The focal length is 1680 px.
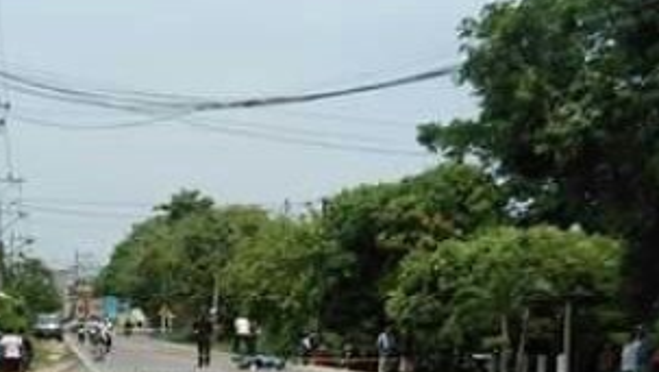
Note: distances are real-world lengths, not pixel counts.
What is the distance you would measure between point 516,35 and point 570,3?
2.35m

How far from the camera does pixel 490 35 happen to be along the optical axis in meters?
44.1

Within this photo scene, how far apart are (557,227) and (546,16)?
7.30 m

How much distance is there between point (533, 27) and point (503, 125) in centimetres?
269

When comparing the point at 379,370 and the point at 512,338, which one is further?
the point at 379,370

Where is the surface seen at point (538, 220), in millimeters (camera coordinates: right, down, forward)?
(6110, 1024, 50177)

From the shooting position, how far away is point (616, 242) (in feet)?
139

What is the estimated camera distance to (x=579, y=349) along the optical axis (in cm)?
4371

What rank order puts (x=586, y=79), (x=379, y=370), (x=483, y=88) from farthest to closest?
(x=379, y=370), (x=483, y=88), (x=586, y=79)

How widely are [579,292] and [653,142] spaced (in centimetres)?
996

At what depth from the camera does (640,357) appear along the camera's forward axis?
115 ft

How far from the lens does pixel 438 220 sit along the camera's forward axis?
5814cm

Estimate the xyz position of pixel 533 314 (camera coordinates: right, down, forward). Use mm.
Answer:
(5221, 3297, 43785)

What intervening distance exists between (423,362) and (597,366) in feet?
35.3

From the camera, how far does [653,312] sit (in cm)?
3743

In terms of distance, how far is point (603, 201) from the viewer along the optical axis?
37699mm

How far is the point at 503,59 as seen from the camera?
142ft

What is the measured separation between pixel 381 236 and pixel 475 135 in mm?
13476

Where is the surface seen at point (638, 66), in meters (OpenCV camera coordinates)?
(6.09, -2.37, 34.00)

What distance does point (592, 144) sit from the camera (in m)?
36.1

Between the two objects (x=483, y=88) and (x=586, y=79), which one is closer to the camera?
(x=586, y=79)

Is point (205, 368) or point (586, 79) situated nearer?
point (586, 79)

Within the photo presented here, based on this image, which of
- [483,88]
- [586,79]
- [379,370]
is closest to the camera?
[586,79]
